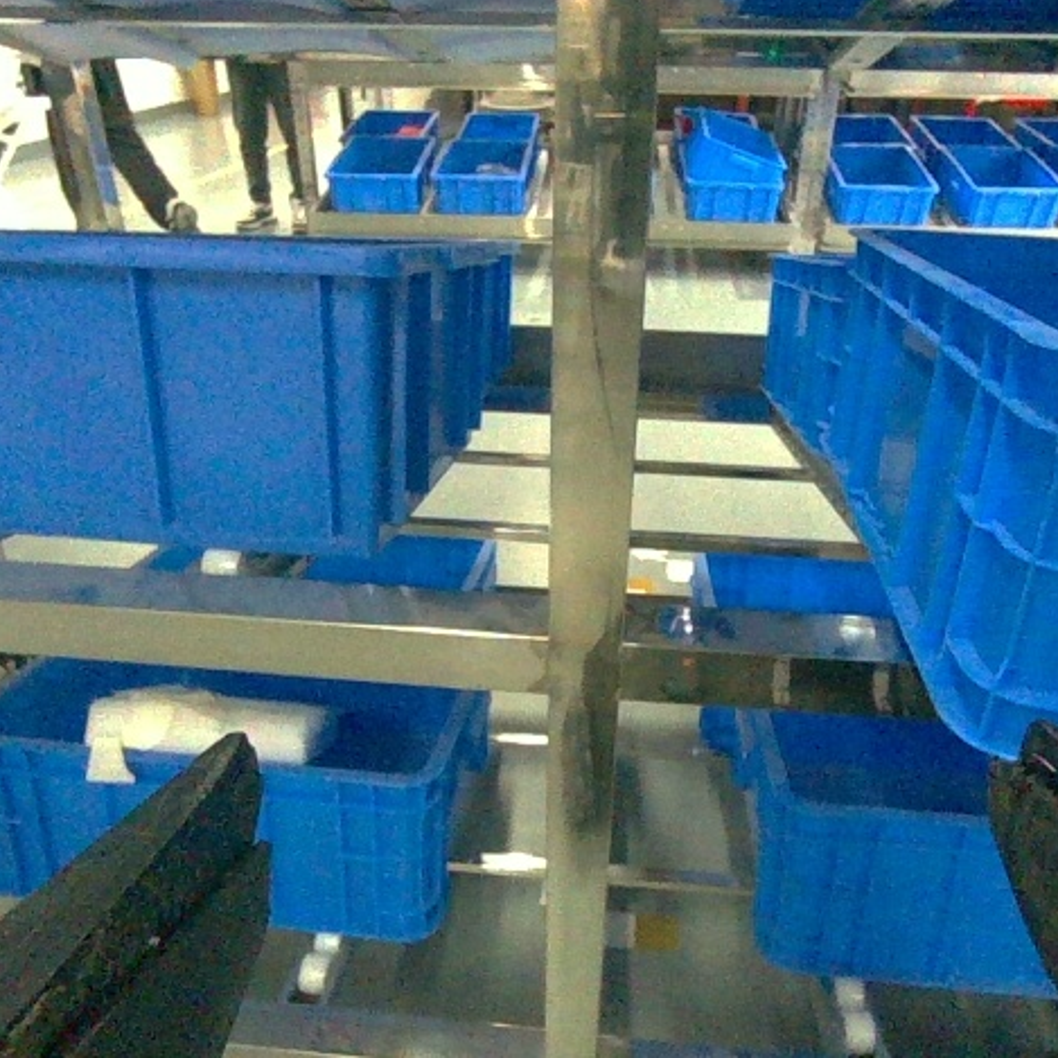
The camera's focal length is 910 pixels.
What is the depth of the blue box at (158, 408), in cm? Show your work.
True span ≈ 17.4 cm
Opposite edges: (154, 542), (164, 238)
Apparent span = √((164 − 154)² + (542 − 238)²) = 304 px
Depth = focal length × true span / apparent span = 910 × 17.4 / 304 = 52.1 cm
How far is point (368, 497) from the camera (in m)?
0.520
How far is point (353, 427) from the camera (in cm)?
50.5
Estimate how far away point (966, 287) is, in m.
0.412
